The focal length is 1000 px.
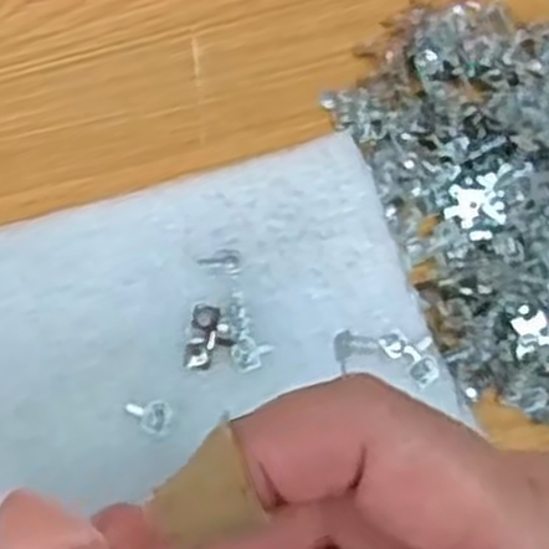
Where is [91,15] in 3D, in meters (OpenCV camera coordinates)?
(-0.073, -0.103, 0.385)

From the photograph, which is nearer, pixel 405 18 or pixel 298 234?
pixel 298 234

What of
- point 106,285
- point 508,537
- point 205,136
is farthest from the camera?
point 205,136

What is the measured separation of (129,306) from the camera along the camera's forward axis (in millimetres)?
329

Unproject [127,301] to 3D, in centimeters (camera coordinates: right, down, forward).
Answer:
(-4.9, 0.9, 32.9)

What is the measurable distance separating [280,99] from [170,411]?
13.3cm

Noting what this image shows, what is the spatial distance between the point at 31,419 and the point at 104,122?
117 mm

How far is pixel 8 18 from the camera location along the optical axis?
0.379 m

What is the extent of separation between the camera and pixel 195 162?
36.2 cm

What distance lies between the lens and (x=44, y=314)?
0.323m

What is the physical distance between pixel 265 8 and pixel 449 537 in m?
0.272

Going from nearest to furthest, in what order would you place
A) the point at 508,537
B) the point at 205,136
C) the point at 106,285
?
1. the point at 508,537
2. the point at 106,285
3. the point at 205,136

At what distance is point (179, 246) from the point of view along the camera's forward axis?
1.118ft

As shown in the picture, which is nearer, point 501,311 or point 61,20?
point 501,311

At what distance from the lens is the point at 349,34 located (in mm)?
401

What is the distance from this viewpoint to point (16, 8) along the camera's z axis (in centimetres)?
38.2

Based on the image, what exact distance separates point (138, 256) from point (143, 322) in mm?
24

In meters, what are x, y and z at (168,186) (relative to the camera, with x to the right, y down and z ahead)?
(-0.038, -0.031, 0.352)

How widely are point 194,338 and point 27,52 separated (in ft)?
0.445

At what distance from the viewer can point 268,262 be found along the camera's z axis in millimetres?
344

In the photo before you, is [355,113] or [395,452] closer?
[395,452]

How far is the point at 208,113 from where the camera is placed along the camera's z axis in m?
0.374

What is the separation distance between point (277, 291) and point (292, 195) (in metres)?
0.038
